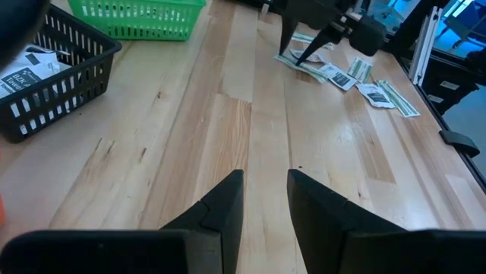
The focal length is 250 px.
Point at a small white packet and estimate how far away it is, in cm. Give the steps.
Position in the image: (339, 78)
Endpoints: (322, 66), (352, 86)
Size in the image = √((352 - 322)² + (86 - 66)²) = 36 px
Real size ≈ 5.9 cm
Depth = focal length · real size / size in the image = 250 · 5.9 / 36 = 41.0 cm
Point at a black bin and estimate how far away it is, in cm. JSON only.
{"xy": [33, 107], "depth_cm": 17.3}
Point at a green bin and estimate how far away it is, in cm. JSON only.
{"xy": [129, 19], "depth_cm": 28.5}
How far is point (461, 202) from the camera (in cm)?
29.4
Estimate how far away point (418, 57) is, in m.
0.480
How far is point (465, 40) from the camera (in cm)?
342.2
